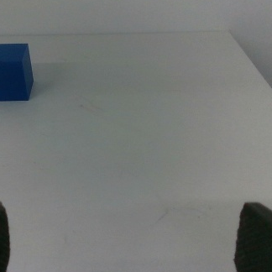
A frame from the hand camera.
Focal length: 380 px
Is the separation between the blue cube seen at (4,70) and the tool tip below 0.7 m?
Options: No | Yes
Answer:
Yes
